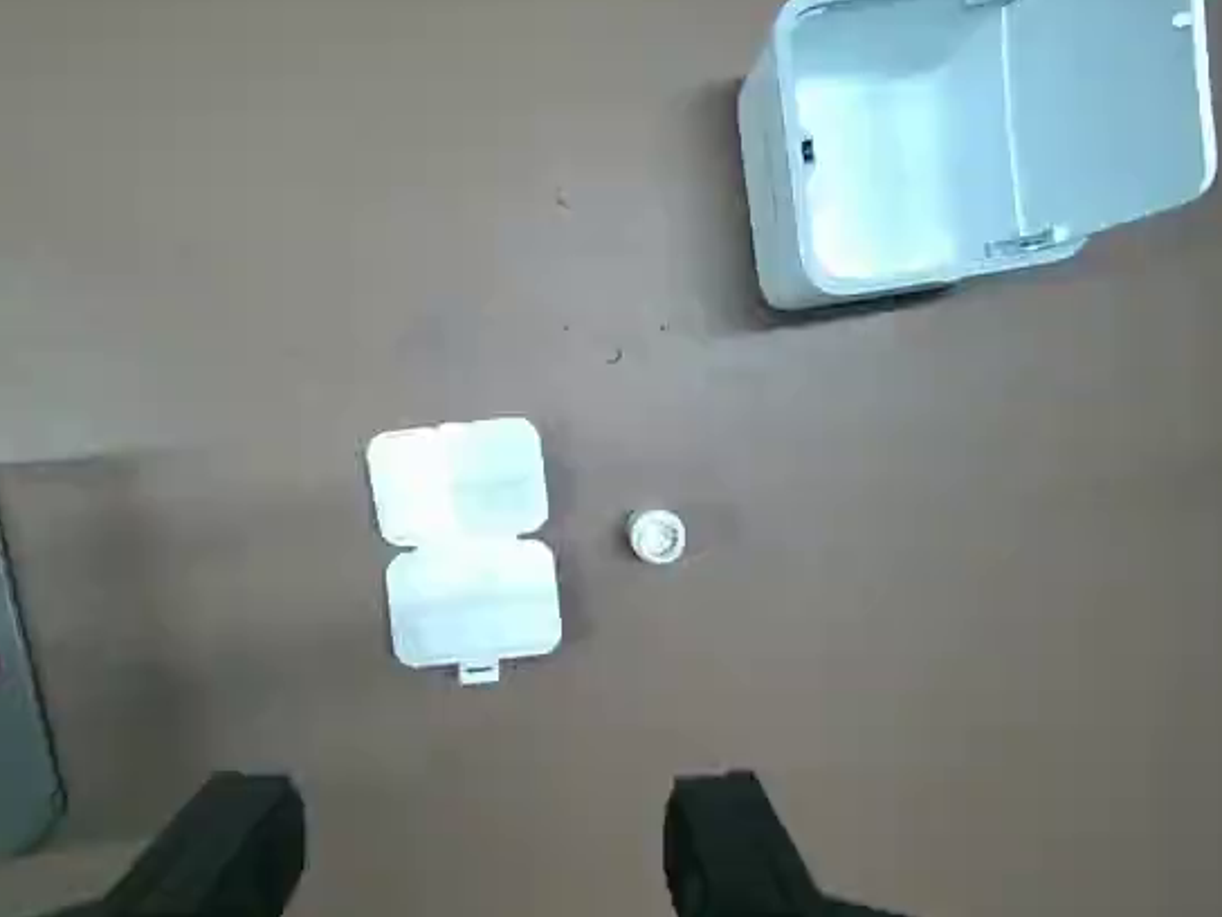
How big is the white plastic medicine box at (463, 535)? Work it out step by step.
Real size ≈ 16.4 cm
Edge pixels: (450, 426), (482, 682)
Apparent size = √((482 - 450)² + (682 - 426)²) = 258 px
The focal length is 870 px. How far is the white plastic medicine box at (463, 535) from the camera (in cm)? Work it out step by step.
Depth = focal length · real size / apparent size = 870 · 16.4 / 258 = 55.3 cm
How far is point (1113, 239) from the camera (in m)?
0.546
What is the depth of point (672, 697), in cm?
59.2
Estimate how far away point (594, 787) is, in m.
0.601
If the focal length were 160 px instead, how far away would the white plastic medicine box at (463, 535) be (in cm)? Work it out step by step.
Depth = focal length · real size / apparent size = 160 · 16.4 / 258 = 10.2 cm
